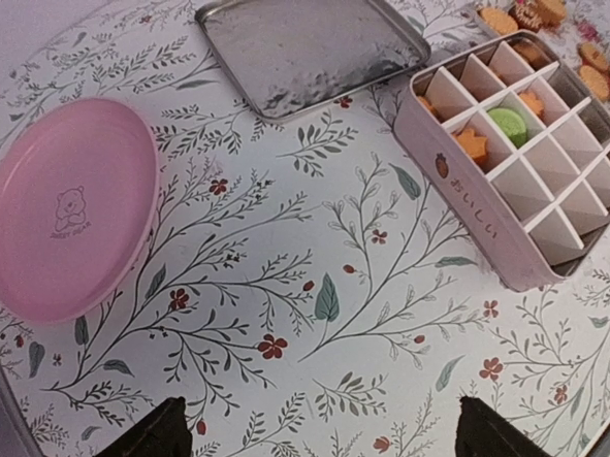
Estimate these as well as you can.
distance, fingertips to the green cookie seen at column 509, row 121:
10 inches
distance, fingertips to the plate seen at column 75, row 183:
11 inches
